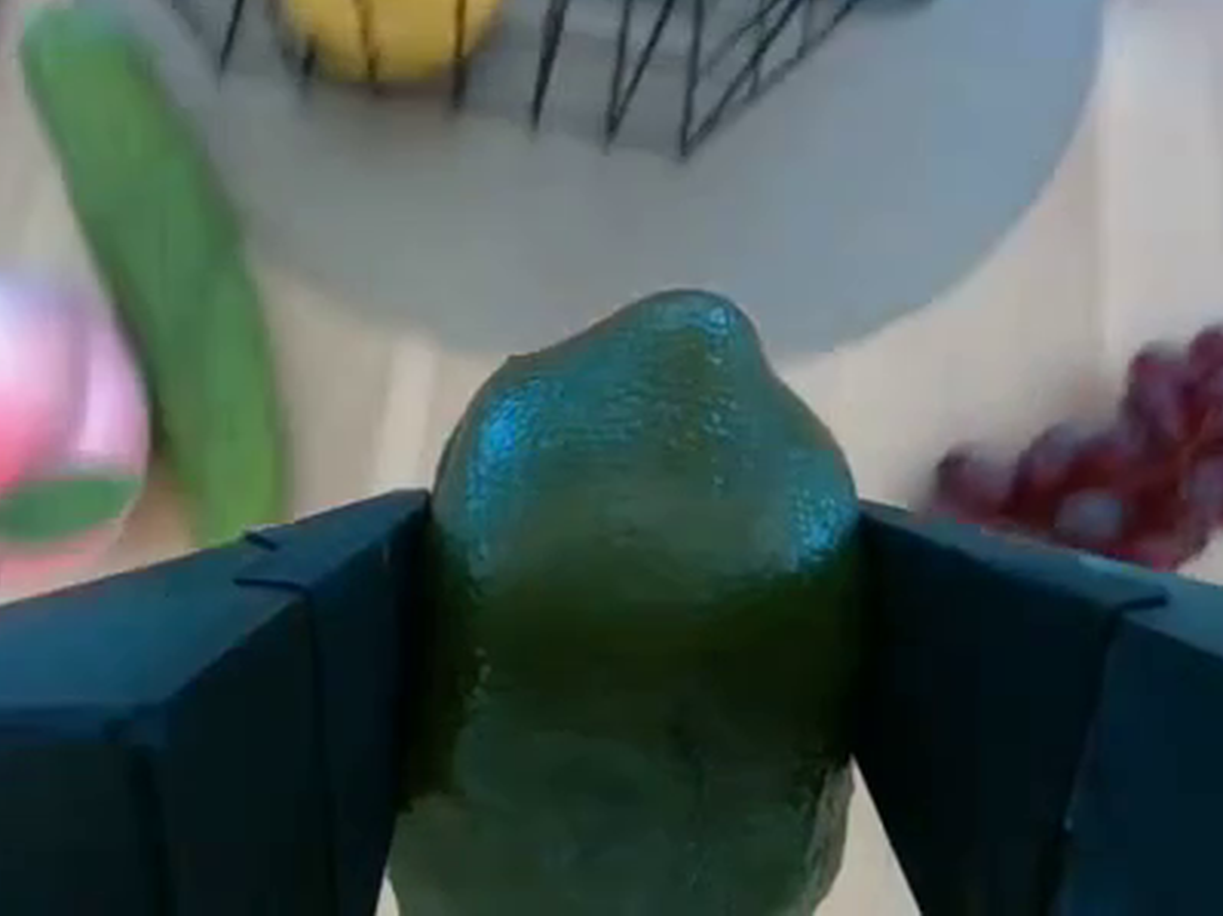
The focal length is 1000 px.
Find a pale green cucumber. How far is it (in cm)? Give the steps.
Position in the image: (154, 212)
Edge pixels: (109, 285), (239, 238)
Span in the image = sqrt((239 - 109)**2 + (285 - 238)**2) = 138 px
True span ~ 3.8 cm
Distance = focal length * true span / span in the image = 1000 * 3.8 / 138 = 27.5 cm
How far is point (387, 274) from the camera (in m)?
0.314
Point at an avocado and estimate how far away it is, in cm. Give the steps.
Position in the image: (639, 614)
Edge pixels: (419, 595), (860, 622)
Span in the image = sqrt((860 - 419)**2 + (622 - 595)**2) = 442 px
True span ~ 4.1 cm
Distance = focal length * true span / span in the image = 1000 * 4.1 / 442 = 9.3 cm
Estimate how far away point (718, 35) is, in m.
0.354
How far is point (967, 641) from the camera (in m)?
0.078
